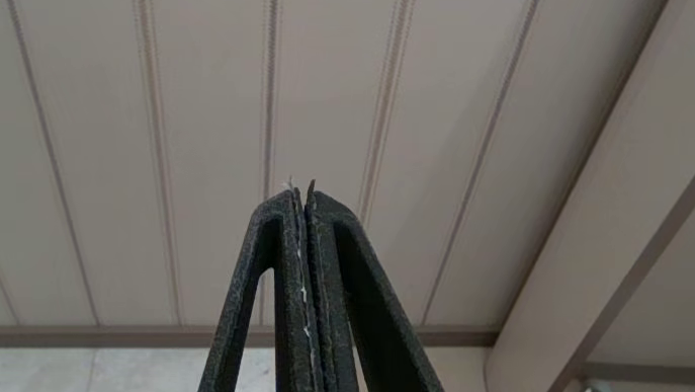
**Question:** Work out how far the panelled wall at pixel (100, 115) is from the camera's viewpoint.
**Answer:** 66.5 cm.

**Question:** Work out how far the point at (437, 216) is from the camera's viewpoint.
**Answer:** 82.7 cm.

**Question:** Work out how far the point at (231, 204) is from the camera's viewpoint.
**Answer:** 77.3 cm.

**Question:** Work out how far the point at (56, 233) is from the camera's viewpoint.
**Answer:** 77.2 cm.

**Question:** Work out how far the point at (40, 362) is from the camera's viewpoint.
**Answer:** 88.7 cm.

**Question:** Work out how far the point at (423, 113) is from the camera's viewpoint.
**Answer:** 71.6 cm.

